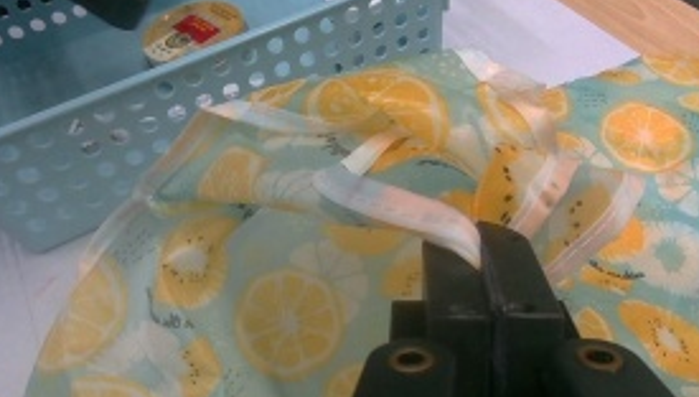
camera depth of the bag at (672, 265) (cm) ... 25.1
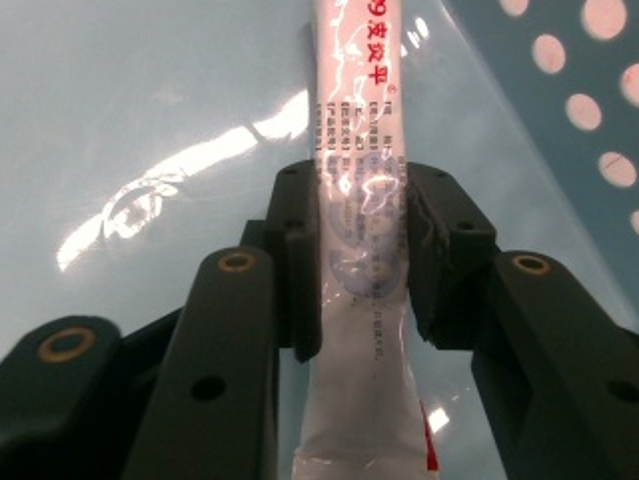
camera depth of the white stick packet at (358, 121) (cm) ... 9.0
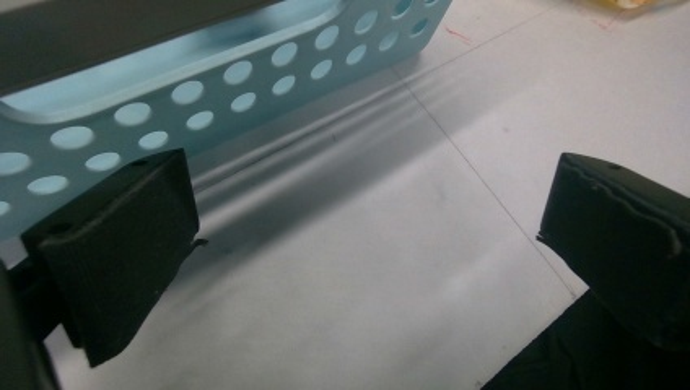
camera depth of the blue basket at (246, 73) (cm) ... 10.1
